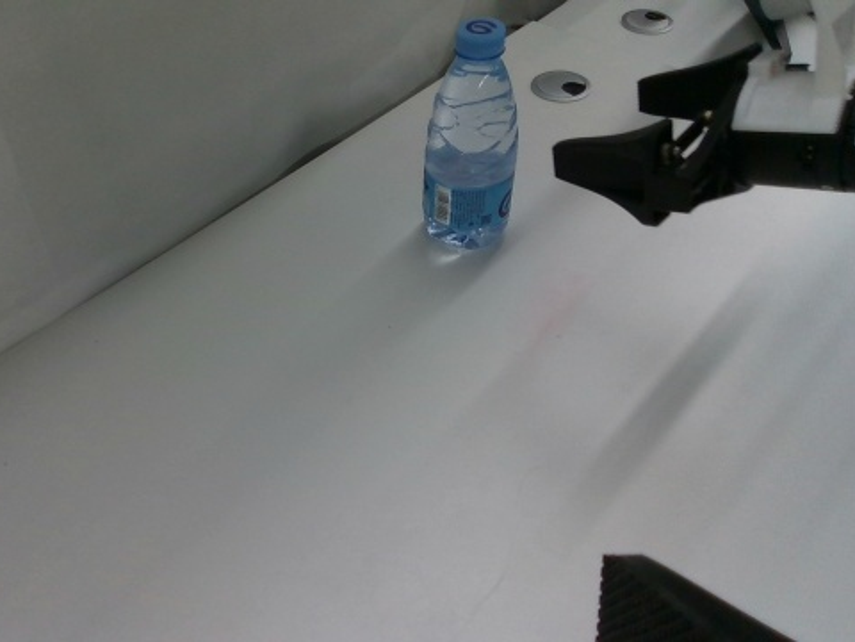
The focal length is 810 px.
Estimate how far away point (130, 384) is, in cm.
53.9
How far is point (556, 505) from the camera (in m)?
0.448
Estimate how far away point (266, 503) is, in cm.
47.1
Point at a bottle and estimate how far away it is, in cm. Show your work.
Position in the image: (469, 134)
Endpoints: (427, 127), (517, 139)
Apparent span = √((517 − 427)² + (139 − 127)²) = 91 px
Real span ≈ 6.0 cm
Distance = focal length × real span ÷ apparent span = 810 × 6.0 ÷ 91 = 53.4 cm
